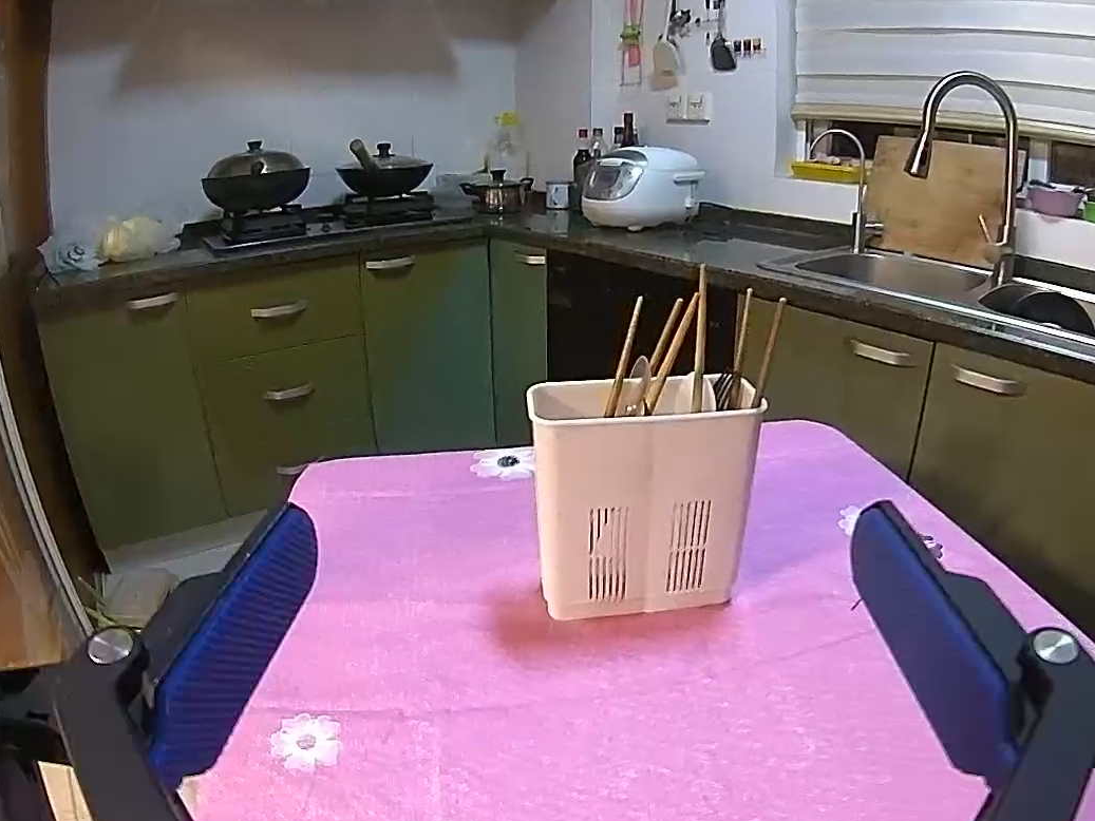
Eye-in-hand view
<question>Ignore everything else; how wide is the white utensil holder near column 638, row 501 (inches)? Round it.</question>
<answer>5 in.</answer>
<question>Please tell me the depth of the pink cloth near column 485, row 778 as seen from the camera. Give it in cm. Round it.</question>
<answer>29 cm.</answer>
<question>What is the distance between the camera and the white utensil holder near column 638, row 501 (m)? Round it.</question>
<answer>0.39 m.</answer>
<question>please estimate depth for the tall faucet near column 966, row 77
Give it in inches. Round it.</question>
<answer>42 in.</answer>
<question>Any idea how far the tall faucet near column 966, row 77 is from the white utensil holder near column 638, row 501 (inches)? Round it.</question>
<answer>45 in.</answer>
